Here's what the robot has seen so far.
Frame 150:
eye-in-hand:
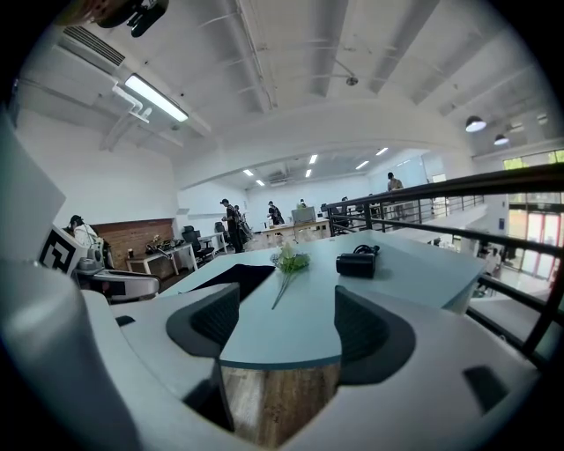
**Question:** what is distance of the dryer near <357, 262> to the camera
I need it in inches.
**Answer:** 14.3 inches

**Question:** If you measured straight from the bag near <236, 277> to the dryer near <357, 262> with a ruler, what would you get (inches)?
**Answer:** 18.3 inches

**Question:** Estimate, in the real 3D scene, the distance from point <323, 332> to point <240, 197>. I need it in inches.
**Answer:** 252.5 inches

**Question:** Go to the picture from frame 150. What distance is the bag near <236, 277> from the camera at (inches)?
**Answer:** 20.7 inches

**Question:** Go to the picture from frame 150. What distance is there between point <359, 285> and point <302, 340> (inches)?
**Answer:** 8.7 inches

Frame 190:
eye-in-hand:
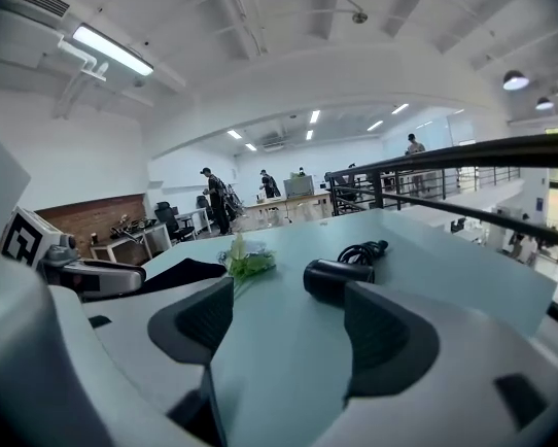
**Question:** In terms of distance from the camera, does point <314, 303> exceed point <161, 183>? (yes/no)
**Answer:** no

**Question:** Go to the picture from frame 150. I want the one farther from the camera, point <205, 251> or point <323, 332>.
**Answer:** point <205, 251>

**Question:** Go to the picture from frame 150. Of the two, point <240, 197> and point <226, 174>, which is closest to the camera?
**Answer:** point <226, 174>

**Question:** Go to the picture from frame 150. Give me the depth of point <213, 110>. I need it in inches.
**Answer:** 81.9 inches

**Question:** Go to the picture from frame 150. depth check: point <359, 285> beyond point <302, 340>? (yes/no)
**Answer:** yes

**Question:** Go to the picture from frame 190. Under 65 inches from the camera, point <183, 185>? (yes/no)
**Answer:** no

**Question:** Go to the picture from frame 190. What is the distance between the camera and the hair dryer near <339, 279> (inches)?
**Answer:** 9.6 inches

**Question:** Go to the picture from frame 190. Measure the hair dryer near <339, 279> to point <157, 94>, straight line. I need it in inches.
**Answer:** 160.5 inches

